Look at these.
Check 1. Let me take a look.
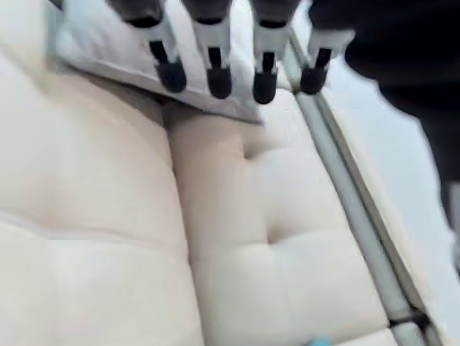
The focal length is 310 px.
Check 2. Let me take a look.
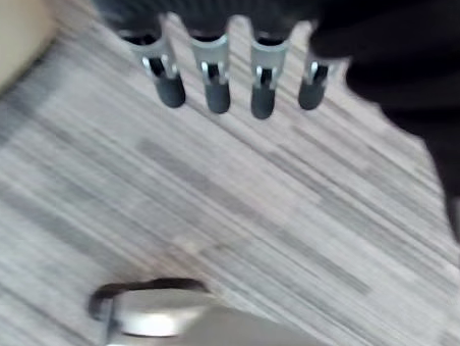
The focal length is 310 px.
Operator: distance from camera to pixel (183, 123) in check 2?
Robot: roughly 610 millimeters
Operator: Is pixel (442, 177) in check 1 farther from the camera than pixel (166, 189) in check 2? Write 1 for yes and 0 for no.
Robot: 0
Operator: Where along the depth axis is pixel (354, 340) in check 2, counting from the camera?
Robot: roughly 564 millimeters
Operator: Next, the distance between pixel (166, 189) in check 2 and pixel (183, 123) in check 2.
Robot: roughly 132 millimeters
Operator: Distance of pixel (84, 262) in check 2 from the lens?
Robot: roughly 538 millimeters
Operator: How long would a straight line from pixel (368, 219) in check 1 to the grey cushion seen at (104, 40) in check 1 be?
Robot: roughly 634 millimeters
